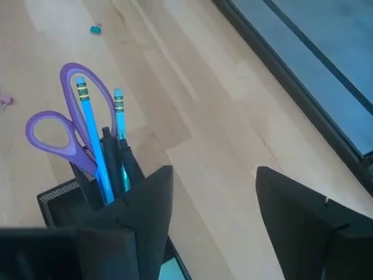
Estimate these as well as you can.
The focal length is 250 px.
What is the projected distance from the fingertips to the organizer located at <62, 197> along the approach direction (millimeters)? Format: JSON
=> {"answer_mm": 145}
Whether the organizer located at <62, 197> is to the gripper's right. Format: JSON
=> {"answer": false}
